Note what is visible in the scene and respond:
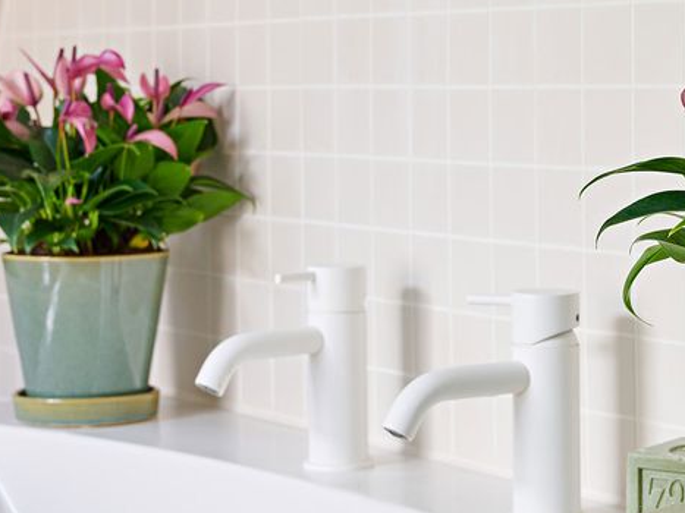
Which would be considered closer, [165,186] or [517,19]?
[517,19]

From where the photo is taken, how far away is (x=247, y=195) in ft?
5.76

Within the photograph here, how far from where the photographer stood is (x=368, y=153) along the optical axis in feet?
5.23

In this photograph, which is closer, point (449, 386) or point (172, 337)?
point (449, 386)

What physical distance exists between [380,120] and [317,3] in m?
0.15

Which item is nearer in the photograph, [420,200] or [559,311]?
[559,311]

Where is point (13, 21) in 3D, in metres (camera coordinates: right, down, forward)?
(-0.41, -0.29, 2.19)

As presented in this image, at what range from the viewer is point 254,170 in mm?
1756

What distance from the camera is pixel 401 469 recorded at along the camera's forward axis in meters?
1.49

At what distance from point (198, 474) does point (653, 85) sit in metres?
0.55

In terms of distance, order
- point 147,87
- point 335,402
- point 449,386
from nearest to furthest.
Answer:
point 449,386 → point 335,402 → point 147,87

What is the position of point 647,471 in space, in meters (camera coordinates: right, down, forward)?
(0.20, 0.14, 1.13)

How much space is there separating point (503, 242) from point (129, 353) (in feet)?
1.50

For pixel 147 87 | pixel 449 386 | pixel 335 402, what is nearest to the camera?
pixel 449 386

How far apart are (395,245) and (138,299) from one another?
29 cm

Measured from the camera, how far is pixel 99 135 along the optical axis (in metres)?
1.68

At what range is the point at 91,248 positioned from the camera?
1723 mm

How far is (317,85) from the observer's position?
1.65 meters

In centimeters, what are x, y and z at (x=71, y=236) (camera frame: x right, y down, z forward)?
(-26, -2, 171)

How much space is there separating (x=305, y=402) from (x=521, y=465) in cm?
44

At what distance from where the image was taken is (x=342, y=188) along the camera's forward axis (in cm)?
163

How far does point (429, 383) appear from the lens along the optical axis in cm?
123

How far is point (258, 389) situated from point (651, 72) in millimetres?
640
